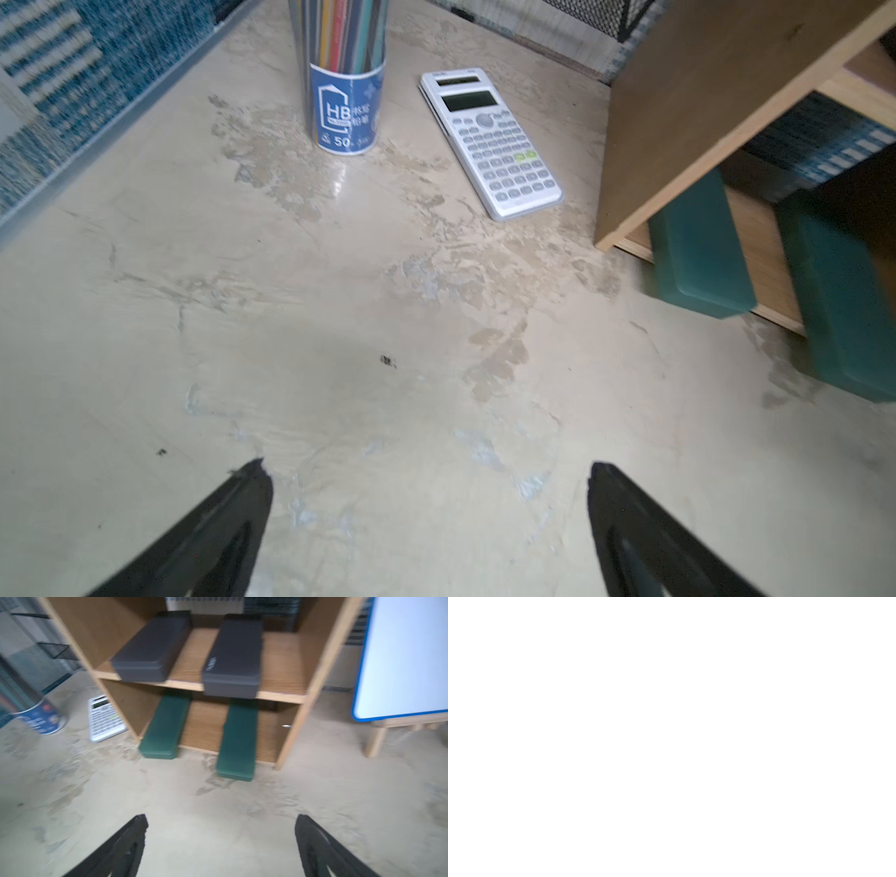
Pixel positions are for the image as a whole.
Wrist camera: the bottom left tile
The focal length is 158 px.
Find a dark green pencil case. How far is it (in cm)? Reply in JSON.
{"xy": [239, 739], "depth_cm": 31.7}
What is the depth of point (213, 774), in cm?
32.2
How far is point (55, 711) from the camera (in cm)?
40.2
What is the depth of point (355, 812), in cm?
26.7
